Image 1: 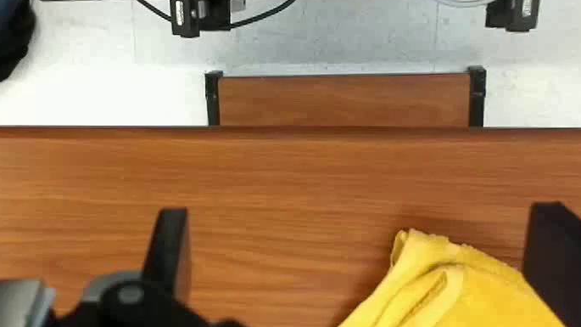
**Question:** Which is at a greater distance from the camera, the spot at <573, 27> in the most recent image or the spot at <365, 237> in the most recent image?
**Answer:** The spot at <573, 27> in the most recent image.

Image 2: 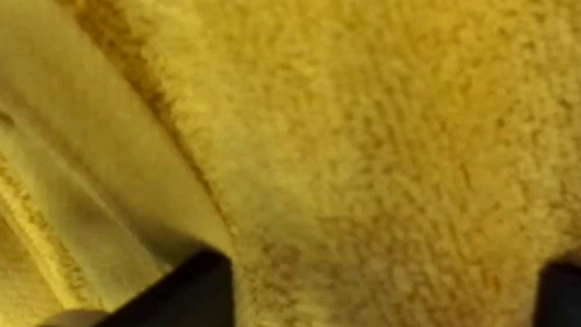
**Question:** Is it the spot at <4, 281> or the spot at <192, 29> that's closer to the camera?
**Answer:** The spot at <192, 29>.

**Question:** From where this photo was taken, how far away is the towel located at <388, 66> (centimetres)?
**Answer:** 11.4 centimeters.

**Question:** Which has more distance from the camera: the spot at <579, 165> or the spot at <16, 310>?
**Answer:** The spot at <16, 310>.

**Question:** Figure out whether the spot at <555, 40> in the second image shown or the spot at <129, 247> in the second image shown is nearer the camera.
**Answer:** The spot at <555, 40> in the second image shown.

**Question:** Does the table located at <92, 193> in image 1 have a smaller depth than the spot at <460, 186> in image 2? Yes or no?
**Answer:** No.

